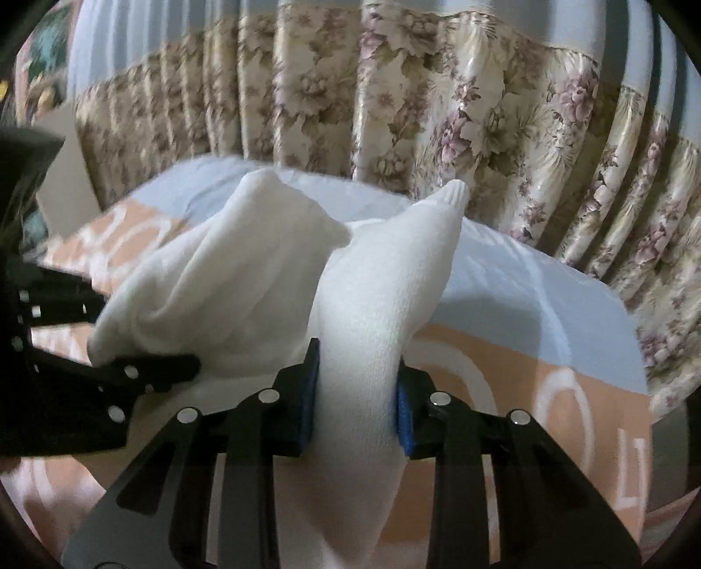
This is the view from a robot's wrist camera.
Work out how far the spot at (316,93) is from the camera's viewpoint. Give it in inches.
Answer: About 22.6 inches from the camera.
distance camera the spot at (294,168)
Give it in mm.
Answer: It's roughly 688 millimetres from the lens.
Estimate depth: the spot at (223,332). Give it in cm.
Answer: 12.5 centimetres.
